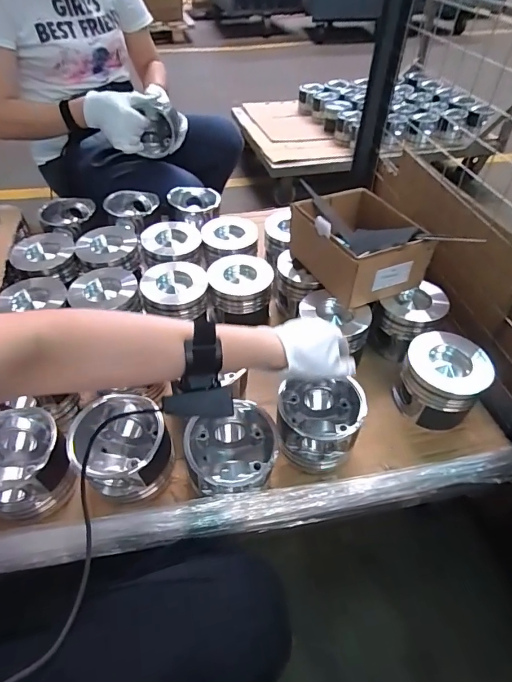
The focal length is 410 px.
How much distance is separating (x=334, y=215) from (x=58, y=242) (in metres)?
0.52

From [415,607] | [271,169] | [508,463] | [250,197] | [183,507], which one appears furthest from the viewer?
[250,197]

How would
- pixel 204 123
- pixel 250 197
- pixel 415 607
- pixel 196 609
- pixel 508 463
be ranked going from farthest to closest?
pixel 250 197, pixel 204 123, pixel 415 607, pixel 508 463, pixel 196 609

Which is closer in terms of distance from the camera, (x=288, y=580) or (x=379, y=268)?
(x=379, y=268)

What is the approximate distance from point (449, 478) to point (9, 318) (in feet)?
1.84

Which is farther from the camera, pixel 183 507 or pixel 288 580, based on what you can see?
pixel 288 580

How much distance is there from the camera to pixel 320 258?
0.67m

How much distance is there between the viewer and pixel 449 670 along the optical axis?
66.4 centimetres

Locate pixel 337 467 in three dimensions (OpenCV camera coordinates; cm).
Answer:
(11.5, 17.9, 57.7)

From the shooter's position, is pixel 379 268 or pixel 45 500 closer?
pixel 45 500

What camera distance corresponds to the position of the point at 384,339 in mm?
709

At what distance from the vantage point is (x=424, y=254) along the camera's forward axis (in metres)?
0.63

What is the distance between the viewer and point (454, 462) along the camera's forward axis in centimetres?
55.6

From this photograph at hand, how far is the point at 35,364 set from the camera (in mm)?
328

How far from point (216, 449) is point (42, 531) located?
0.22 m

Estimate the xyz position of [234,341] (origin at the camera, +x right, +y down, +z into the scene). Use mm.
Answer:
(-22, 1, 414)

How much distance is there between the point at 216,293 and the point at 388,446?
364mm

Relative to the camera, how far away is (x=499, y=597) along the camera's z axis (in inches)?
28.10

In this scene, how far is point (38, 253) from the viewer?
76.0 cm

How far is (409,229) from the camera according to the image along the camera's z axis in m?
0.64

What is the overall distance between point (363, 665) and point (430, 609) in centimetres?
15.5

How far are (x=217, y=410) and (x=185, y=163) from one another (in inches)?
34.20

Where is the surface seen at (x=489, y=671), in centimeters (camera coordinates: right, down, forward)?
(37.1, 52.7, 65.1)
